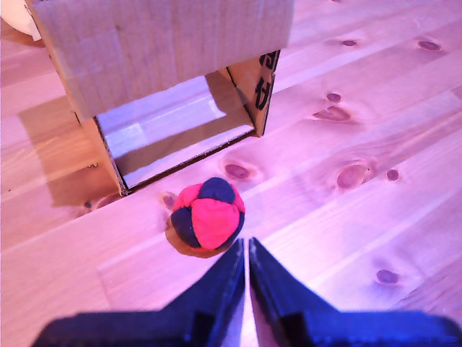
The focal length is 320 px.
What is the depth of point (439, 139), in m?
0.339
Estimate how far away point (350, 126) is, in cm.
34.2
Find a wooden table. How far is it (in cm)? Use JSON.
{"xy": [375, 238], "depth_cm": 27.6}
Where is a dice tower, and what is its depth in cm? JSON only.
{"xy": [155, 50], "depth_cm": 18.7}
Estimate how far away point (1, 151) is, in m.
0.301
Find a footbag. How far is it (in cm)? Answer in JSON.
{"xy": [207, 215], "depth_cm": 23.4}
